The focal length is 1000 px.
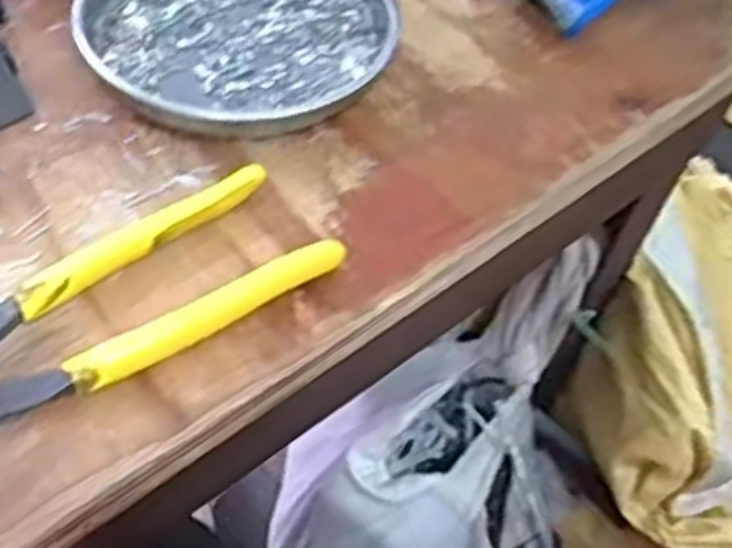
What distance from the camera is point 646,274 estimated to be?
575mm

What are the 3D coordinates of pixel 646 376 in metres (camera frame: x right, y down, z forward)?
(0.137, 0.053, 0.555)

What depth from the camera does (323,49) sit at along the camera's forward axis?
435 millimetres

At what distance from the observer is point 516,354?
23.56 inches

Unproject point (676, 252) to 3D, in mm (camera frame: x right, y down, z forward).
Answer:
(175, -12, 643)

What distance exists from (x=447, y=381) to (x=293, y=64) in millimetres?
272

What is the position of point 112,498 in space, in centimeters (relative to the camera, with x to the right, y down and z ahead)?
(-7.7, 6.8, 29.0)

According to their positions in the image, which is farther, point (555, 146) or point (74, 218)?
point (555, 146)

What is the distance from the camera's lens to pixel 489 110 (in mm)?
429

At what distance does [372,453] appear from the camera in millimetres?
633

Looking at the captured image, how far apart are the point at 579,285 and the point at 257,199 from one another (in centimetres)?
23.9

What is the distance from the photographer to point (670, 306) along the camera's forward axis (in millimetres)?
563

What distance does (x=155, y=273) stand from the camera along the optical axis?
34.8cm

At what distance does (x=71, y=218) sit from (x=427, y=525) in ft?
1.168

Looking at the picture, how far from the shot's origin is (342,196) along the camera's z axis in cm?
38.3

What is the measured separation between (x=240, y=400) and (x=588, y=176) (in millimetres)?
175

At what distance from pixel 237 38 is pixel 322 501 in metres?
0.332

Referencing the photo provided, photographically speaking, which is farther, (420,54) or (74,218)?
(420,54)

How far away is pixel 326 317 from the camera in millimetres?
346

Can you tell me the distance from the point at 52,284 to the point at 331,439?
38.5 cm
